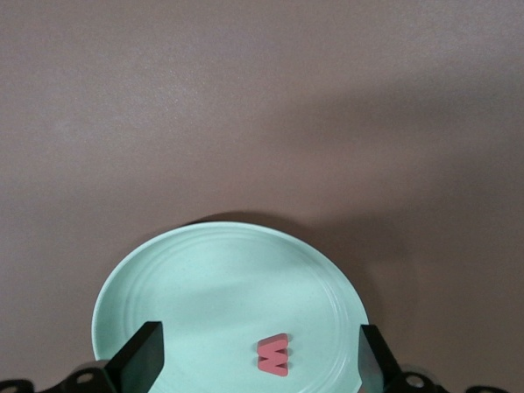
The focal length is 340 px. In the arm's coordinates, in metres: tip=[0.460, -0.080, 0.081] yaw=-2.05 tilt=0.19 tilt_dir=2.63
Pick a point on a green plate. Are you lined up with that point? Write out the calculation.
Green plate: pixel (226, 284)
Where the gripper would land: (269, 267)
Error right in the picture ≈ -0.032 m
Error up in the picture ≈ -0.014 m
Picture right, in the arm's axes = (cos(yaw), sin(yaw)) = (cos(-2.05), sin(-2.05)) = (-0.461, -0.887)
Picture up, in the arm's axes = (-sin(yaw), cos(yaw)) = (0.887, -0.461)
Move = error right * picture right + error up * picture up = -0.032 * (-0.461, -0.887) + (-0.014) * (0.887, -0.461) = (0.002, 0.035) m
New position = tip + move = (0.460, -0.080) + (0.002, 0.035) = (0.462, -0.045) m
Distance to move = sqrt(0.002^2 + 0.035^2) = 0.035 m
Lined up (within 0.02 m)? 0.035 >= 0.02, so no
